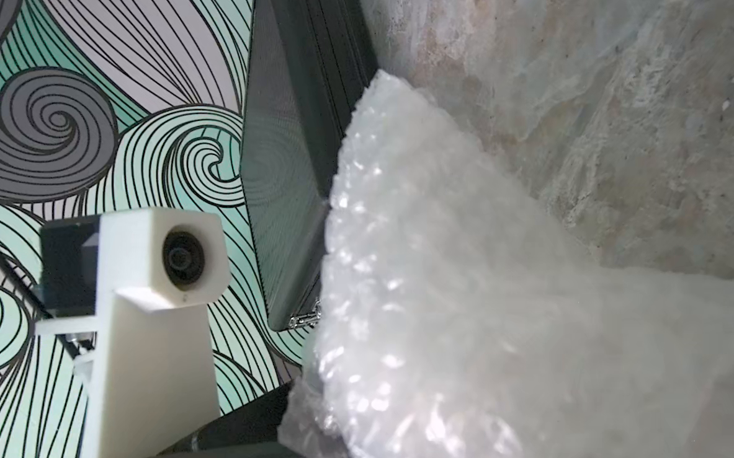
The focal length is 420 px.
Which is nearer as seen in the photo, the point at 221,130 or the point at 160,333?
the point at 160,333

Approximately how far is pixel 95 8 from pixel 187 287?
497 millimetres

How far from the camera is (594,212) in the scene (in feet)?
0.509

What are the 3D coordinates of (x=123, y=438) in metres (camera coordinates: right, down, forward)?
(-0.071, 0.059, 0.139)

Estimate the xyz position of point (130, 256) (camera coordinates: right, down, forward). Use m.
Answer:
(-0.073, 0.009, 0.153)

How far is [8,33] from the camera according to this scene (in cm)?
51.4

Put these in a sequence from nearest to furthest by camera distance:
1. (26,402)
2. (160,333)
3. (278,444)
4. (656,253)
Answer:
(278,444), (656,253), (160,333), (26,402)

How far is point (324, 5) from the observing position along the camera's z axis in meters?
0.332

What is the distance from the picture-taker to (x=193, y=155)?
0.577 m

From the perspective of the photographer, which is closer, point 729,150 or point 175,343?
point 729,150

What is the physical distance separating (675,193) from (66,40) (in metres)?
0.600

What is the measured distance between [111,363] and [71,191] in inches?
18.12

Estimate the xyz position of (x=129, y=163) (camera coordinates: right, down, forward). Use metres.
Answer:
(-0.260, -0.065, 0.551)

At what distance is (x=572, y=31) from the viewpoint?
0.533 ft

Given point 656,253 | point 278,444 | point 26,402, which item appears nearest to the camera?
point 278,444

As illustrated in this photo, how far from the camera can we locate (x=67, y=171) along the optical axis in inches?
20.91

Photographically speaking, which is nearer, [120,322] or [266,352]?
[120,322]

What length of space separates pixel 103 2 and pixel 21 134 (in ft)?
0.513

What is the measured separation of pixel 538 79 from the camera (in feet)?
0.594

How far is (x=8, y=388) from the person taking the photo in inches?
19.98

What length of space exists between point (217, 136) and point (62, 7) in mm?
174

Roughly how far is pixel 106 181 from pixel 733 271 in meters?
0.589

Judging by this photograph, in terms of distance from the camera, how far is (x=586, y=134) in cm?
15.8
